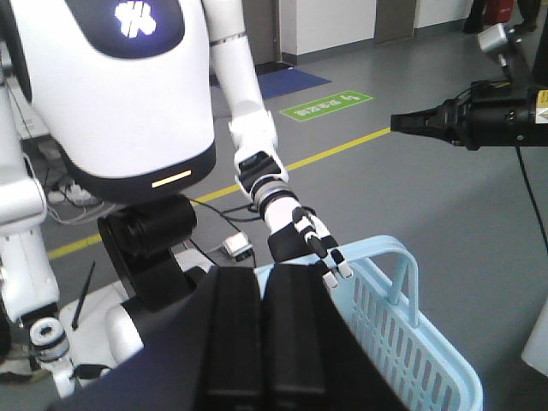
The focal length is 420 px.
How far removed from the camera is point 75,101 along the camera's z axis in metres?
0.637

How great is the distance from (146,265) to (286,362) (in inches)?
40.69

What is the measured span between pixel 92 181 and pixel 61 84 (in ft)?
0.550

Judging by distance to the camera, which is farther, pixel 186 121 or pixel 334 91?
pixel 334 91

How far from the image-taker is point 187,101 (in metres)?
0.716

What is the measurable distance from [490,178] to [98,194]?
212.9 centimetres

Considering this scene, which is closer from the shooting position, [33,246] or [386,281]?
[386,281]

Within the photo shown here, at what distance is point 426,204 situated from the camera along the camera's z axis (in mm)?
2085

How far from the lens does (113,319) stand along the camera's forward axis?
0.964 meters

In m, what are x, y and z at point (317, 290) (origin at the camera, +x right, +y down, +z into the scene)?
(0.014, 0.026, 0.108)

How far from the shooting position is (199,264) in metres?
1.124

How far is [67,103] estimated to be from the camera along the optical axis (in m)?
0.641

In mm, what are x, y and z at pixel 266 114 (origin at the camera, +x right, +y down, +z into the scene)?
(9, -152, 868)

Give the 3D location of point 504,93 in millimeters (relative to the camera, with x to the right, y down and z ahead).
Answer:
(239, -93, 419)

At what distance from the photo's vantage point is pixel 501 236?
184.9cm

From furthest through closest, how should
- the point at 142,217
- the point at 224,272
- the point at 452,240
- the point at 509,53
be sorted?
the point at 452,240, the point at 142,217, the point at 509,53, the point at 224,272

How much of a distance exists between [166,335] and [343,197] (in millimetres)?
2128

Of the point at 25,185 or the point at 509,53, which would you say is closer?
the point at 509,53

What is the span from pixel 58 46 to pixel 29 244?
13.59 inches

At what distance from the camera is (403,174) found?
7.654 feet

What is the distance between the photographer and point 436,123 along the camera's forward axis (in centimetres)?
48.0

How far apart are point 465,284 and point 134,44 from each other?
59.03 inches

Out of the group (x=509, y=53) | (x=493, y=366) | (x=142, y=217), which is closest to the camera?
(x=509, y=53)
